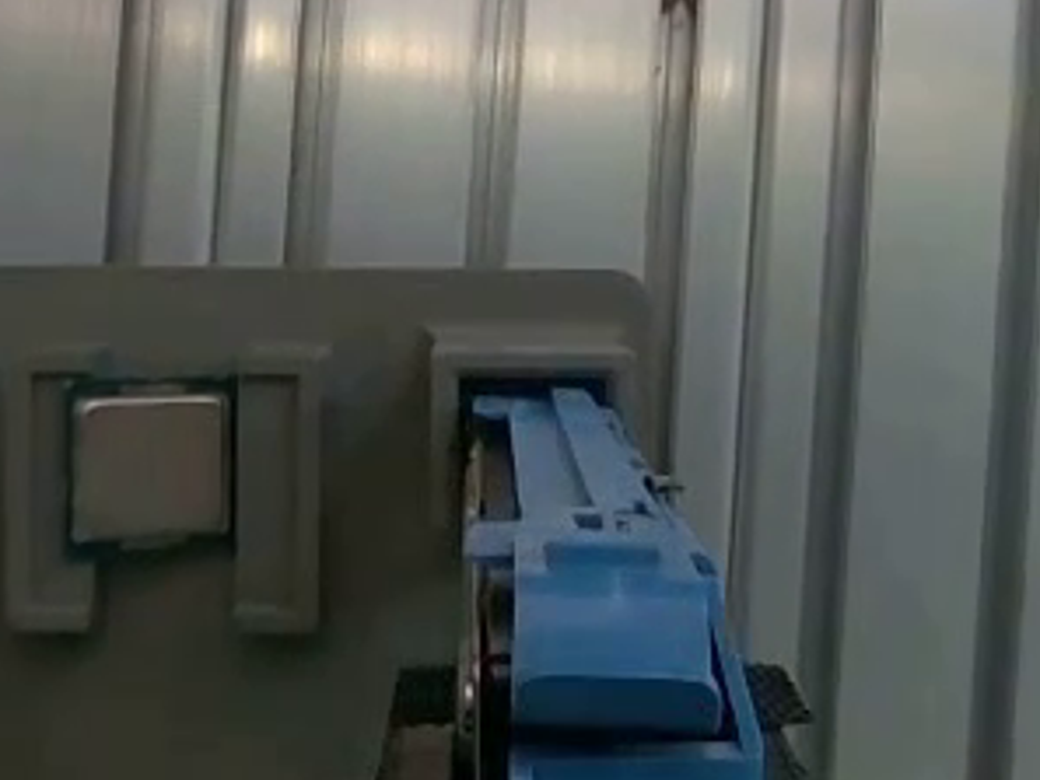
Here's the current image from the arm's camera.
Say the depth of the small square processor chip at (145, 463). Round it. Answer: From where the picture was taken, the small square processor chip at (145, 463) is about 0.29 m away.
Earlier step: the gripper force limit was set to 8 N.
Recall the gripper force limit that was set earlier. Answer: 8 N
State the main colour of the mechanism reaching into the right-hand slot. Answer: Blue
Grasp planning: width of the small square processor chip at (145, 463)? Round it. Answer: The true width of the small square processor chip at (145, 463) is 0.03 m.
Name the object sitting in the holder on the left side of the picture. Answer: A square silver chip
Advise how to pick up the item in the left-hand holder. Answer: Gently, by its edges
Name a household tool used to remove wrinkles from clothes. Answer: An iron
